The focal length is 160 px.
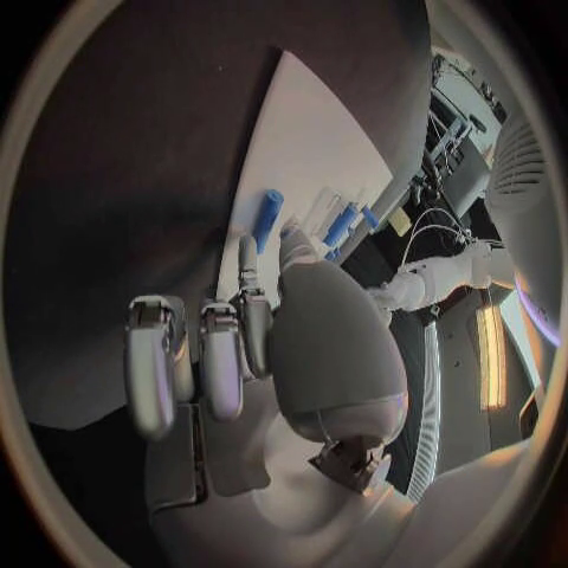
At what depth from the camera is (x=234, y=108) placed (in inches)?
2.41

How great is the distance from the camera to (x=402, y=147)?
0.21 meters

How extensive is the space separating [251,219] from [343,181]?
130 mm

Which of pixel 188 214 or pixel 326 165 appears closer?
pixel 188 214

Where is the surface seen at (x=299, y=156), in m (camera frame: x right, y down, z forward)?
(0.016, -0.080, 0.109)

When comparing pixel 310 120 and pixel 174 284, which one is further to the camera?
pixel 174 284

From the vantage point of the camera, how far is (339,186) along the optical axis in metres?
0.18

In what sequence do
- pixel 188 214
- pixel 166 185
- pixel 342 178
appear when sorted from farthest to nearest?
pixel 342 178
pixel 188 214
pixel 166 185

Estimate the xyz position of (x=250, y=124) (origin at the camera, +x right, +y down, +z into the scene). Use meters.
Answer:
(-0.017, -0.074, 0.074)

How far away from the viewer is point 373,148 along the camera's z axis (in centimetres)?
15.7

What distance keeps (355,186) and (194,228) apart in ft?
0.72

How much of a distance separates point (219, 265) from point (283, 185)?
0.09 meters

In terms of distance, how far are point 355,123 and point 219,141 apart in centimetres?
12.6

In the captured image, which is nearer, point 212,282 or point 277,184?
point 277,184

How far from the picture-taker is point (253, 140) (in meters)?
0.08

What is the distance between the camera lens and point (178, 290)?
132 mm

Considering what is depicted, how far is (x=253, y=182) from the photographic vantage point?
0.339 ft

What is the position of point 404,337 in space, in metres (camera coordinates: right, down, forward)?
(1.963, 0.686, 2.001)

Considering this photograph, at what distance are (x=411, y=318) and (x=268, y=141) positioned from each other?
132.48 inches

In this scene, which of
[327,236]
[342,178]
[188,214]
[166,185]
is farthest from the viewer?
[327,236]

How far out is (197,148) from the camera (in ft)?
0.21

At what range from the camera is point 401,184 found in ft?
1.36
